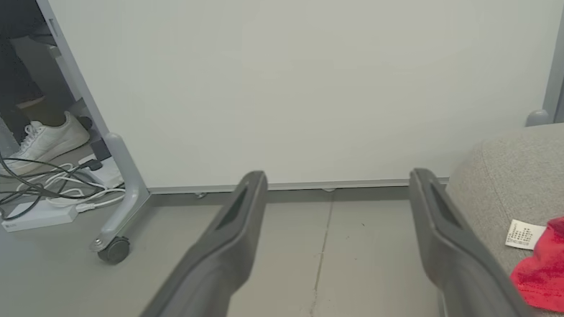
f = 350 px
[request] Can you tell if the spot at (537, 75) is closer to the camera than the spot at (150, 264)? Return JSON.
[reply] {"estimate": true}
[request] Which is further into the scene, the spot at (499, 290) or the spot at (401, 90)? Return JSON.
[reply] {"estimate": "spot at (401, 90)"}
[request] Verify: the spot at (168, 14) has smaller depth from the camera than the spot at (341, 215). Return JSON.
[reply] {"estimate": true}
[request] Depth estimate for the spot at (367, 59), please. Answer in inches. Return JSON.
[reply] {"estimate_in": 26.7}
